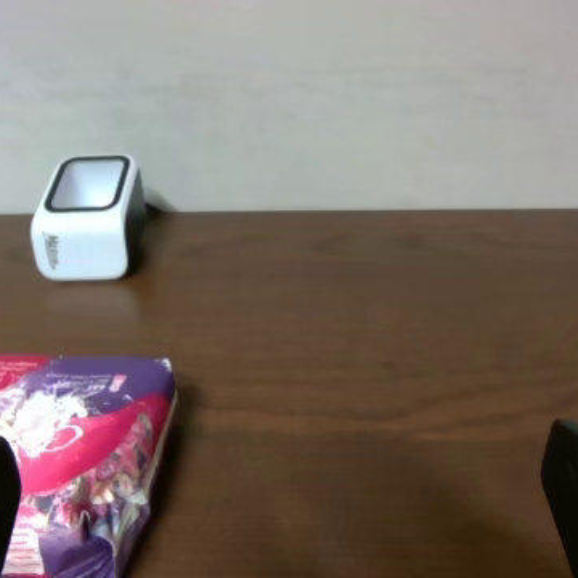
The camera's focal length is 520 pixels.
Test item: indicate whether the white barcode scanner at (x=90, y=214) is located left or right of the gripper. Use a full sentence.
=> Relative to the end effector, the white barcode scanner at (x=90, y=214) falls on the left.
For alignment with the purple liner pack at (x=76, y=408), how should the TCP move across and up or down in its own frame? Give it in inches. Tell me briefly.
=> You'd move 3.8in left and 3.6in down.
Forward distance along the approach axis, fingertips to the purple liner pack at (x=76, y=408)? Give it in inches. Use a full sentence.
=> The gripper's remaining advance to be level with the purple liner pack at (x=76, y=408) is 5.4in.
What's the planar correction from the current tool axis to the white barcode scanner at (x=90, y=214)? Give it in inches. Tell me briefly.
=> The gripper should go 6.5in left and 2.5in down.
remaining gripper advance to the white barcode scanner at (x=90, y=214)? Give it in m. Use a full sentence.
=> Ignoring sideways offset, the white barcode scanner at (x=90, y=214) is ahead of the fingertips along the tool axis by 0.382m.
